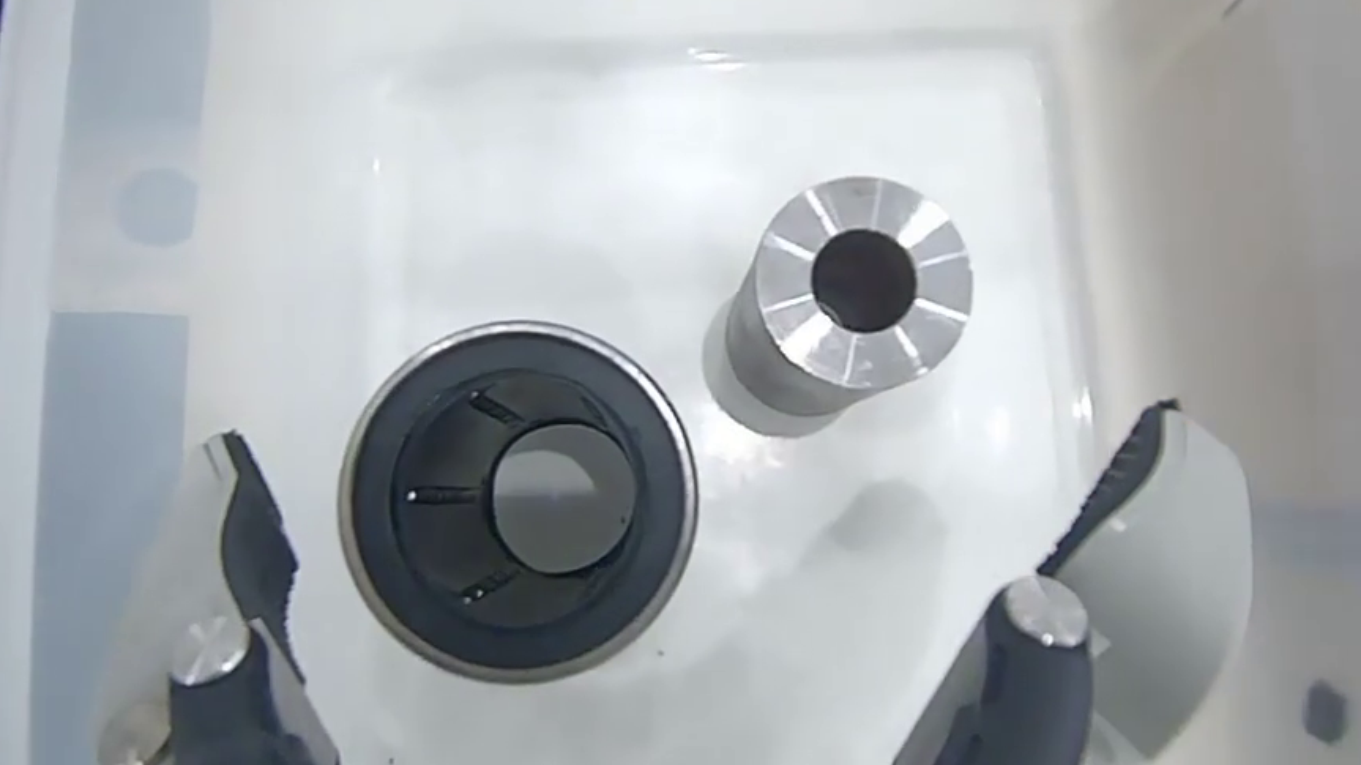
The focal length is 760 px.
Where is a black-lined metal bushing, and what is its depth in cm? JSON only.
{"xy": [437, 571], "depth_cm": 11.0}
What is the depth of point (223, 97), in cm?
13.7
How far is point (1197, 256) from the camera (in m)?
0.144
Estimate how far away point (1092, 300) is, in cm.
17.6
